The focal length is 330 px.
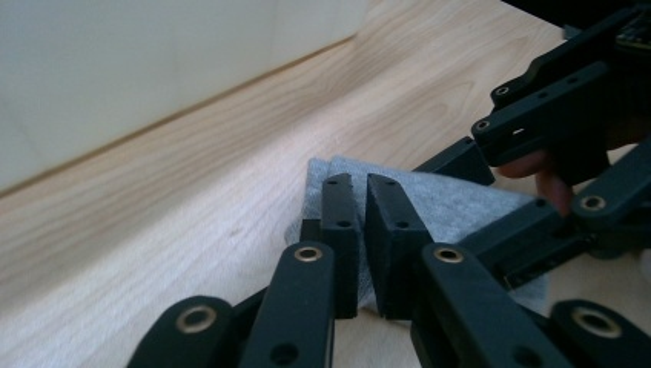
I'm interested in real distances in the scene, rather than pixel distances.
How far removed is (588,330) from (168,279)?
0.111 metres

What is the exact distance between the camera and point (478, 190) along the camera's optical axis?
0.344ft

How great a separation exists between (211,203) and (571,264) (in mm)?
164

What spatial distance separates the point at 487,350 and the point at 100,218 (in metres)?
0.128

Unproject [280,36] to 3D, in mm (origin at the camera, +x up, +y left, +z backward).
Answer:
(80, 24, -178)

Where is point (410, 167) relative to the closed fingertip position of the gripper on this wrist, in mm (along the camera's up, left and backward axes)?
(16, -34, -59)

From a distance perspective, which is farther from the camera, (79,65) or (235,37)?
(235,37)

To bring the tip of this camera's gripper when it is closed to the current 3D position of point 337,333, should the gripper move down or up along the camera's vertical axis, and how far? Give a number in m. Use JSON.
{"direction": "down", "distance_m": 0.042}

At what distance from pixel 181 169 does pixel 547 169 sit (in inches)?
6.14

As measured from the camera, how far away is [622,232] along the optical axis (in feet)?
0.292

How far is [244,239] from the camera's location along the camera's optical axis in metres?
0.126

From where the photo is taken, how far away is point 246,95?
0.182 m

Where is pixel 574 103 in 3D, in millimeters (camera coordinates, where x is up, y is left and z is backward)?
(29, -90, -120)

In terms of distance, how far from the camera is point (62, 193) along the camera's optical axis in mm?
123

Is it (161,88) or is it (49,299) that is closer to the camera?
(49,299)

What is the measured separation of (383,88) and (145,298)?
0.576 ft

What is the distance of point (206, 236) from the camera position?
0.406ft

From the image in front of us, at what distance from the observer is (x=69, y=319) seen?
98 millimetres

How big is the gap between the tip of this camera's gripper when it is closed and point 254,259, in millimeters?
42

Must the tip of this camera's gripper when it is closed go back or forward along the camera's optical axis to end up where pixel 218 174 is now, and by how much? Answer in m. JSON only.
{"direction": "forward", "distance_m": 0.030}

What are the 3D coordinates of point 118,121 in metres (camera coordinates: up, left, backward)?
(0.025, 0.083, -0.133)

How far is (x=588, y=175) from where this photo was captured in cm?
13.6

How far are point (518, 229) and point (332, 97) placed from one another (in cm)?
13.6

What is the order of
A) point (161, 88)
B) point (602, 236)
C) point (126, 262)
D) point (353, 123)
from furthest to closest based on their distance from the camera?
point (353, 123), point (161, 88), point (126, 262), point (602, 236)

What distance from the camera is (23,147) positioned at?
0.111 meters

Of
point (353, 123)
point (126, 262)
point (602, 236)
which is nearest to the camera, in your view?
point (602, 236)

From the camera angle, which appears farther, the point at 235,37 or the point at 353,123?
the point at 353,123
